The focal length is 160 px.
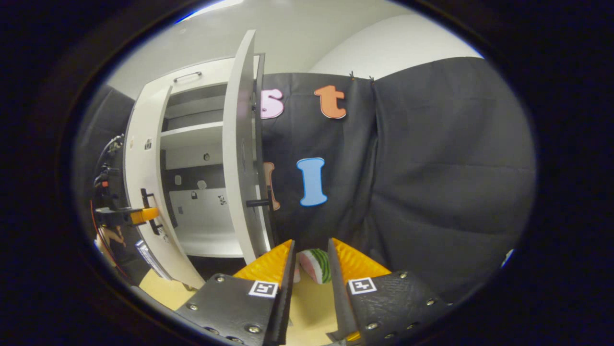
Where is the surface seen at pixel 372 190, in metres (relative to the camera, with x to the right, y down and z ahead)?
(0.371, 0.085, 0.819)

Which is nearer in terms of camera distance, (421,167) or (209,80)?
(209,80)

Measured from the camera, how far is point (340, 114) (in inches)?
30.80

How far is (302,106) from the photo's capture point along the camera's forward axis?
0.743 m

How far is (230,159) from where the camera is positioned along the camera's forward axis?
0.146 m

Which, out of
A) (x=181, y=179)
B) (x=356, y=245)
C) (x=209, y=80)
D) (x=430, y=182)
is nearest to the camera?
(x=209, y=80)

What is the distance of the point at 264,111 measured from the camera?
2.297 feet

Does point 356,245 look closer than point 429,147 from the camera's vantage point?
No

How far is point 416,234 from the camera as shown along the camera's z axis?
54.5 centimetres

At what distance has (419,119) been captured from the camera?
0.573m

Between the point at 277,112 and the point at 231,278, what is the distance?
79.7cm

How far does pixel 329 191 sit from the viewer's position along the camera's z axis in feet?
2.576

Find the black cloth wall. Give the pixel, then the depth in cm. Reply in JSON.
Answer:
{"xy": [432, 168], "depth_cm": 52.1}

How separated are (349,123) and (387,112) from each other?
260 mm

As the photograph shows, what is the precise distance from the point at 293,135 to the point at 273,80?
42.4 cm

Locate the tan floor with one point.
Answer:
(311, 307)

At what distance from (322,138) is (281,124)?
8.91 inches

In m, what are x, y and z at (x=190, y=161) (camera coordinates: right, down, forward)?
(-0.457, -0.067, 0.460)

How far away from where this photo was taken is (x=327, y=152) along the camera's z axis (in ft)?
2.552

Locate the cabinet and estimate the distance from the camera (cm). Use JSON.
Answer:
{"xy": [196, 143], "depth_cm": 43.6}
